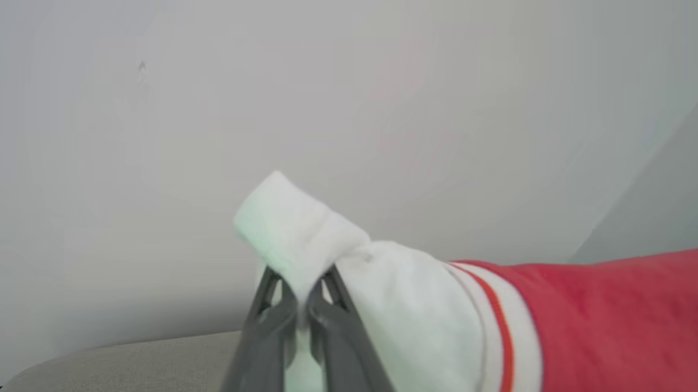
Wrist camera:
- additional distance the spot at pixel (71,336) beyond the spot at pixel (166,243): 8 centimetres
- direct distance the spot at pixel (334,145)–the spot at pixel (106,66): 25 centimetres
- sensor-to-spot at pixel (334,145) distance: 43 centimetres
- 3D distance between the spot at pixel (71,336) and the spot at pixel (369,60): 63 centimetres
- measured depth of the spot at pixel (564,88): 46 centimetres
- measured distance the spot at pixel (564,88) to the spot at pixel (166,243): 53 centimetres
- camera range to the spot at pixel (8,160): 35 centimetres
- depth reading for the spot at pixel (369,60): 38 centimetres
